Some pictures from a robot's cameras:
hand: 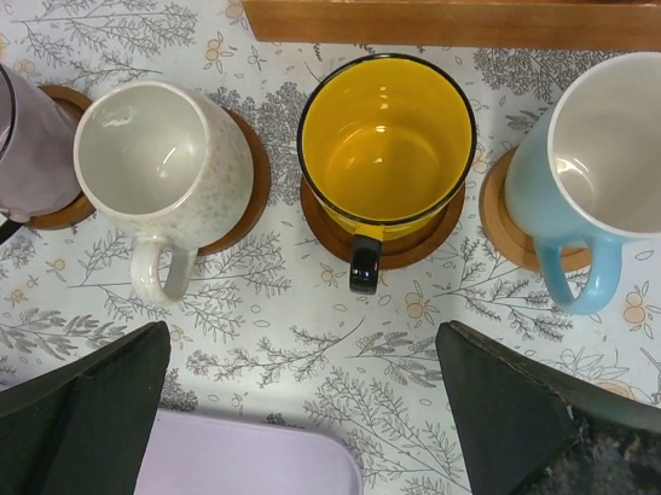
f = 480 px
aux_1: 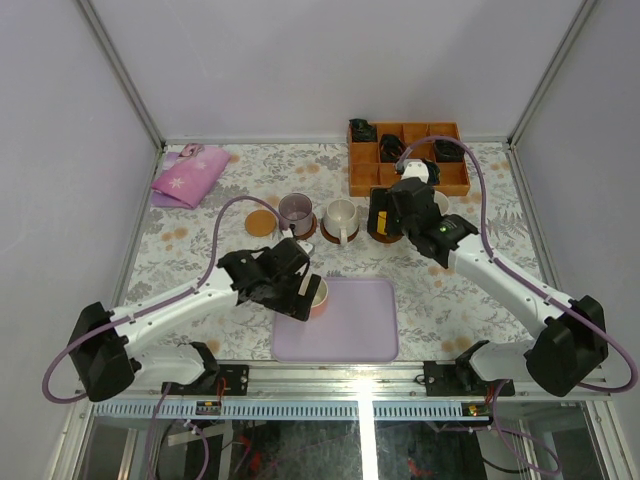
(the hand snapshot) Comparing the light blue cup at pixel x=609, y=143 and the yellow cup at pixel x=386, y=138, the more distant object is the yellow cup.
